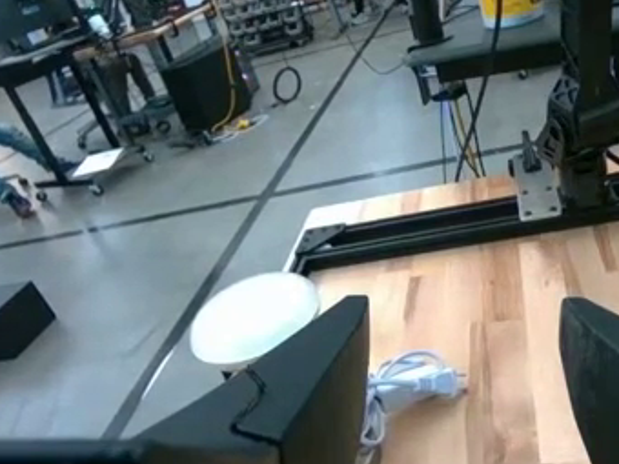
Q: Range to the surface at [579, 335] in inches? Digits only.
A: 3.6
Q: camera to the surface at [266, 312] distance pls
[inches] Digits only.
A: 16.7
Q: How far from the camera would you say the surface at [485, 230] is in inches? Digits only.
A: 27.5
Q: camera to the surface at [548, 50] distance pls
[inches] Digits only.
A: 34.9
